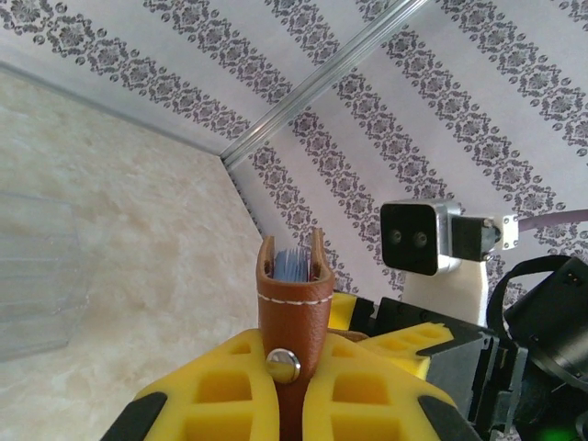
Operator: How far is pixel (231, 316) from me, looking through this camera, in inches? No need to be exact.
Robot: About 22 in
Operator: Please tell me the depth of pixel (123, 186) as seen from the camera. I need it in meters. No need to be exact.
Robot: About 0.52 m
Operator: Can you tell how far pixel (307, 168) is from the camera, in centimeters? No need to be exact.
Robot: About 85 cm
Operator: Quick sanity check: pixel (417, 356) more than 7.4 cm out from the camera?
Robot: Yes
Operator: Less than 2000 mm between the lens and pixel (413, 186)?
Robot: Yes
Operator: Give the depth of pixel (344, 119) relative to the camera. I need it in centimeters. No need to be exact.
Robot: About 82 cm
